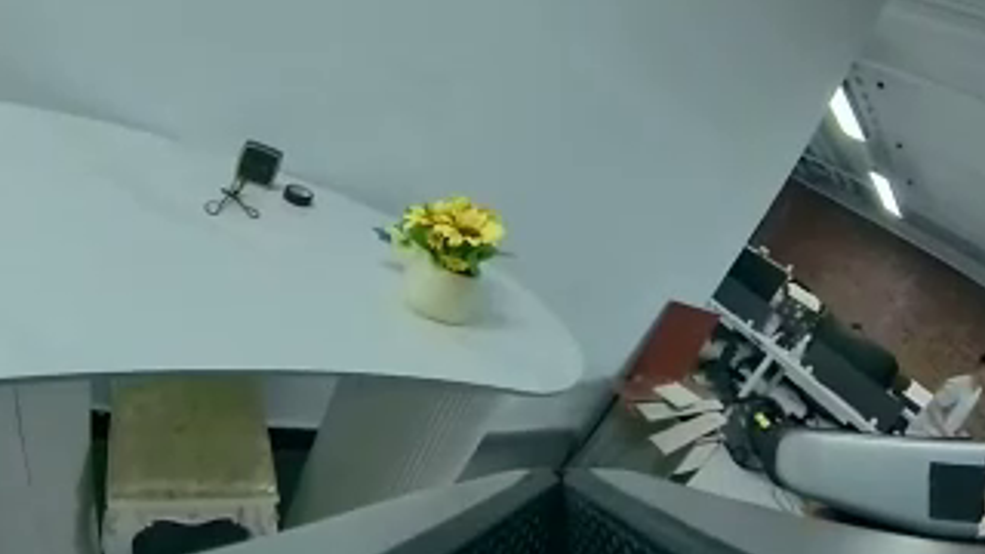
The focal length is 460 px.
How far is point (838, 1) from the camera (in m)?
1.417
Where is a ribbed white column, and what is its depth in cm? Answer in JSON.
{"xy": [386, 438], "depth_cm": 66.9}
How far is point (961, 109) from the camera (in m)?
2.533
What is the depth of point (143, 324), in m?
0.331
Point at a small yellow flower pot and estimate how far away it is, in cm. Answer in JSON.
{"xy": [447, 297], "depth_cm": 62.9}
